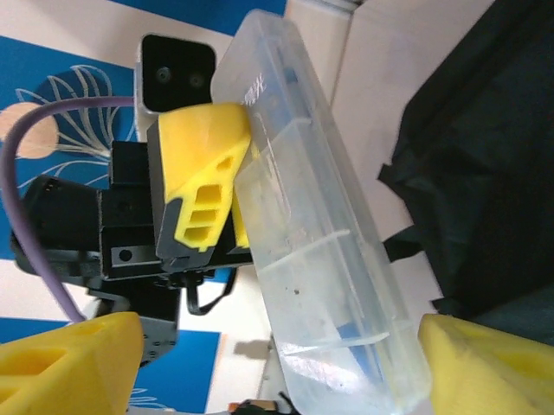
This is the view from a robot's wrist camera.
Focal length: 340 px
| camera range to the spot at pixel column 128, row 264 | 0.164 m |
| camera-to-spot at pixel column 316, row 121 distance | 0.101 m |
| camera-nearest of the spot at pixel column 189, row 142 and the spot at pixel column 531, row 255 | The spot at pixel column 189, row 142 |
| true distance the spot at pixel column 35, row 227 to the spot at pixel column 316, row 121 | 0.196 m |
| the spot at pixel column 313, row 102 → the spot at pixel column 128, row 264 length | 0.119 m |
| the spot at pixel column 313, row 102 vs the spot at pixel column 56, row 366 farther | The spot at pixel column 313, row 102 |
